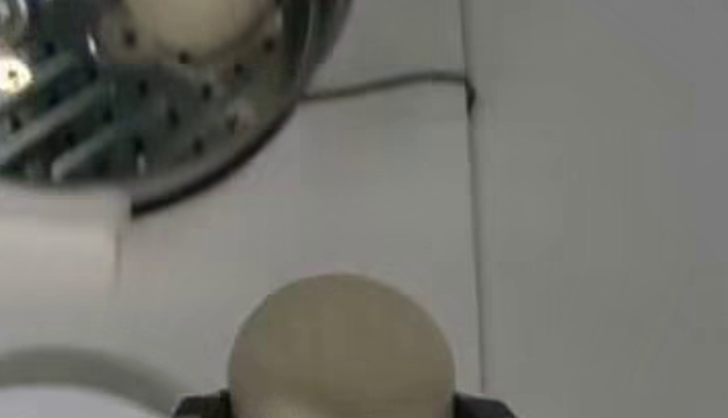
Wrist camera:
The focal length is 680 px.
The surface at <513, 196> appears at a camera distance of 60.9 centimeters.
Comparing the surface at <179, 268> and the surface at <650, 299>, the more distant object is the surface at <650, 299>.
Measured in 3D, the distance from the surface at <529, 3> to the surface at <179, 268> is 41.0 centimeters.
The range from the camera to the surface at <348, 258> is 56.1 centimeters.
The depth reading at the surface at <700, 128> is 71.0 centimeters.
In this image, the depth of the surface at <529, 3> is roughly 66.5 centimeters.
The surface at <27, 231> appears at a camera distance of 29.8 centimeters.
